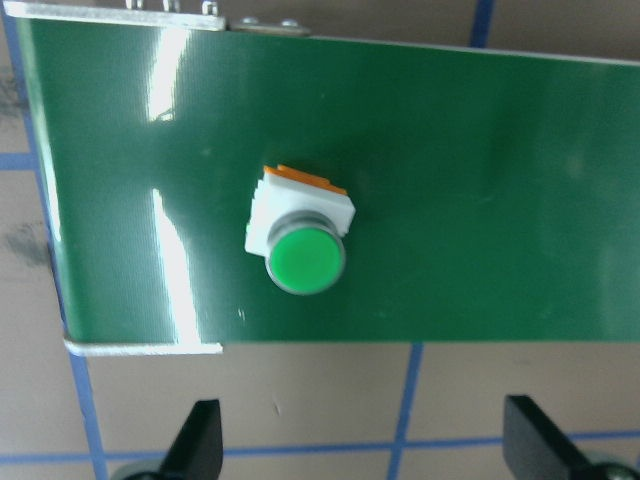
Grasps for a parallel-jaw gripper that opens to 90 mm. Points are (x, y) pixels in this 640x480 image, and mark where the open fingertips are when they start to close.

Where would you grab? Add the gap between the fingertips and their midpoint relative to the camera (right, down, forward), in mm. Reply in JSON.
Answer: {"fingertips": [[227, 195], [360, 246]], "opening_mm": 65, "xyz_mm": [-13, -7, 208]}

